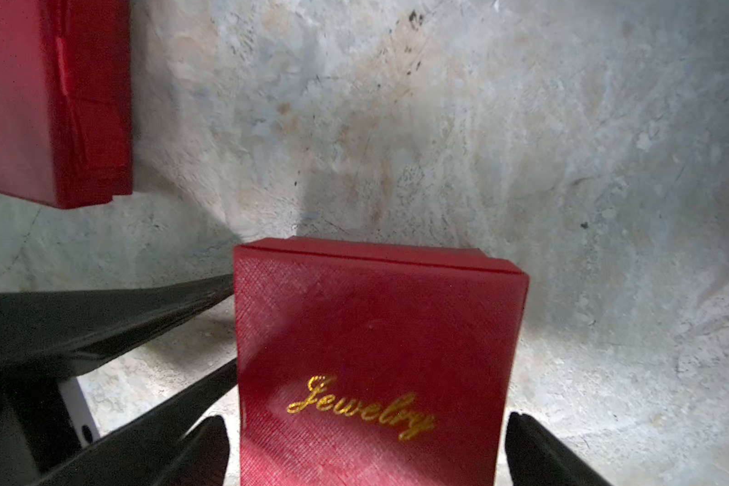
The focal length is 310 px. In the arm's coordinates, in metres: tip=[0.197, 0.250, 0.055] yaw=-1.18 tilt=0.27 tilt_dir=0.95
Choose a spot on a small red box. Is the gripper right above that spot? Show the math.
Small red box: pixel (374, 366)
Spot straight below the gripper: (362, 434)
Error right in the picture ≈ 0.004 m
Error up in the picture ≈ 0.022 m
Picture right, in the arm's axes = (cos(yaw), sin(yaw)) = (cos(-1.18), sin(-1.18)) = (0.381, -0.925)
Picture up, in the arm's axes = (-sin(yaw), cos(yaw)) = (0.925, 0.381)
Move = error right × picture right + error up × picture up = 0.004 × (0.381, -0.925) + 0.022 × (0.925, 0.381) = (0.022, 0.005) m
New position = tip + move = (0.197, 0.250) + (0.022, 0.005) = (0.219, 0.255) m
Length of the move = √(0.022² + 0.005²) = 0.023 m
Lined up (within 0.02 m)? 0.023 ≥ 0.02, so no
